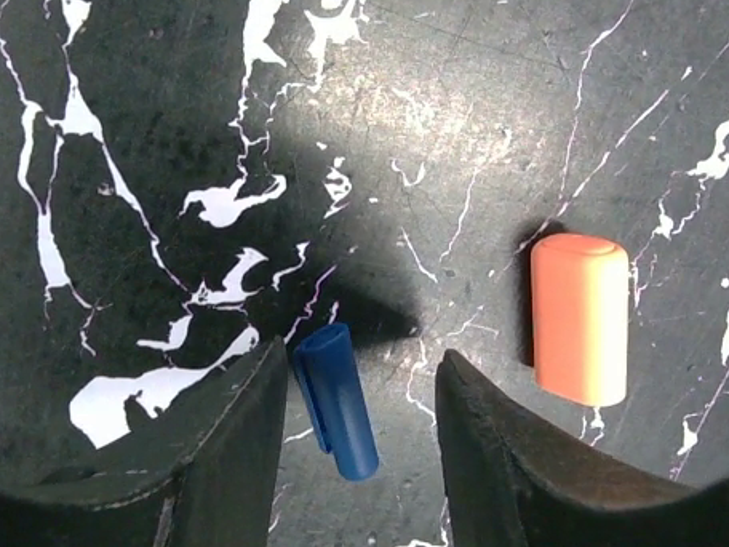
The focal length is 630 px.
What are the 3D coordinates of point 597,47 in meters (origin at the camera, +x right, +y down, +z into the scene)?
(0.054, -0.053, 0.146)

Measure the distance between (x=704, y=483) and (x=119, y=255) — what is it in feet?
0.614

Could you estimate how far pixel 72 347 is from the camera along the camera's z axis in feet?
0.475

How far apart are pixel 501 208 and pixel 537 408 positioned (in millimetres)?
60

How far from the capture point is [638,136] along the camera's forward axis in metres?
0.155

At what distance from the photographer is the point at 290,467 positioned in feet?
0.545

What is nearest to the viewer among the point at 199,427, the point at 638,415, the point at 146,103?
the point at 199,427

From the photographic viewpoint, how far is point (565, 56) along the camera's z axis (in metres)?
0.145

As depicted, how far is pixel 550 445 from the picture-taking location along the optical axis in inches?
3.39

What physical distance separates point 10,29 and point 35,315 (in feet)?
0.199

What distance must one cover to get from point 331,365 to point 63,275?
64mm

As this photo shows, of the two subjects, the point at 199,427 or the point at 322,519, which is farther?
the point at 322,519

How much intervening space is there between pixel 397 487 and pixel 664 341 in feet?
0.282

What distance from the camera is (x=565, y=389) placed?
15.5cm

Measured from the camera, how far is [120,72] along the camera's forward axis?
0.422 ft

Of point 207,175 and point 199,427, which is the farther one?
point 207,175

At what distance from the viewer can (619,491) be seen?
65 mm

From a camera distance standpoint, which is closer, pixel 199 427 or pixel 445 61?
pixel 199 427

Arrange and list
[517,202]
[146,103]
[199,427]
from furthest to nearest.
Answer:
[517,202], [146,103], [199,427]

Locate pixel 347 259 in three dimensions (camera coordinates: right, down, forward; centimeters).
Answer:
(-0.4, -0.3, 15.1)

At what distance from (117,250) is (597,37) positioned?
12.0cm

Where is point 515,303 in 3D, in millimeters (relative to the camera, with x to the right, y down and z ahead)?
(39, 8, 163)

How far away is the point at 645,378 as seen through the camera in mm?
179
